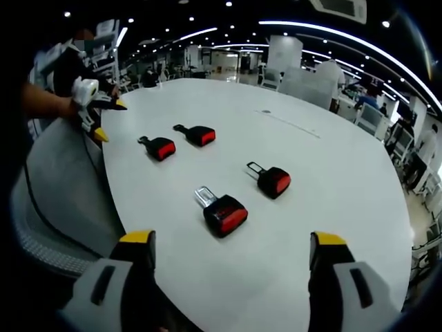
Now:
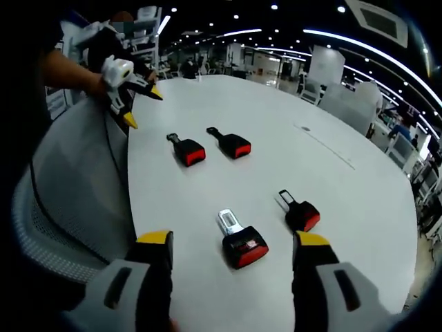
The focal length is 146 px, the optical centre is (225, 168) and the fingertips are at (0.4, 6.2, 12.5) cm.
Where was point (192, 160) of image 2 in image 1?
[164, 154]
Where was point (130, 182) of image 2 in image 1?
[111, 187]
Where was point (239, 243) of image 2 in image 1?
[218, 211]
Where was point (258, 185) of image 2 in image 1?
[227, 162]
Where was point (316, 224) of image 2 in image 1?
[288, 186]
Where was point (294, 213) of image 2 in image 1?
[264, 178]
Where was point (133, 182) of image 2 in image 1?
[114, 187]
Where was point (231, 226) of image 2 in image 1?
[208, 200]
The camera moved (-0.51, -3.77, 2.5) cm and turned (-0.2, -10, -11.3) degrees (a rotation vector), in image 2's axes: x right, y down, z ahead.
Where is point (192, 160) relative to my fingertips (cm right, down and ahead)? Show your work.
Same point in image 1: (164, 154)
Lens distortion: too large to triangulate
Estimated depth ≈ 29.1 cm
Right of the camera ≈ -6.8 cm
Down from the camera ≈ -1.6 cm
Offset = (right, down, depth) - fingertips = (-6.8, -1.6, 29.1) - (0.4, 6.2, 12.5) = (-7.2, -7.8, 16.6) cm
Between the fingers? no
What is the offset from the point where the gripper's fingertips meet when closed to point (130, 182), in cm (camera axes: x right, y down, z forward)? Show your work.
Same point in image 1: (111, 187)
Lens distortion: too large to triangulate
Estimated depth ≈ 25.0 cm
Right of the camera ≈ -19.2 cm
Down from the camera ≈ 2.9 cm
Offset = (right, down, depth) - fingertips = (-19.2, 2.9, 25.0) - (0.4, 6.2, 12.5) = (-19.6, -3.3, 12.5) cm
Between the fingers? no
